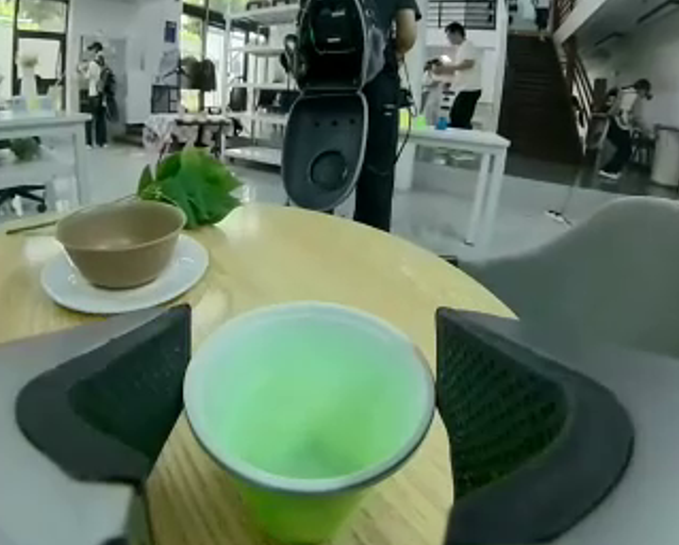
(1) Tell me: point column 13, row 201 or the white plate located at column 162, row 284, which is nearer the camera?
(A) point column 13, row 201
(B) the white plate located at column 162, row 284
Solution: (B) the white plate located at column 162, row 284
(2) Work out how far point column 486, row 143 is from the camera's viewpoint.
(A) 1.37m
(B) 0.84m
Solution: (A) 1.37m
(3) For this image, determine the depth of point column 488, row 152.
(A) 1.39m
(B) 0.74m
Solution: (A) 1.39m
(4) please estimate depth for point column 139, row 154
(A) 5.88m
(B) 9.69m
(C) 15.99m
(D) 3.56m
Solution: (D) 3.56m
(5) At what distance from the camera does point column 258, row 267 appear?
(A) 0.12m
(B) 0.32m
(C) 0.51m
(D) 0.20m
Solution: (B) 0.32m
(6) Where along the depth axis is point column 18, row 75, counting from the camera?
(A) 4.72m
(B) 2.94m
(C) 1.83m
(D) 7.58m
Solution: (B) 2.94m
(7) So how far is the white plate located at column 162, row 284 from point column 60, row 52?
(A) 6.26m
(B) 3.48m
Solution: (A) 6.26m
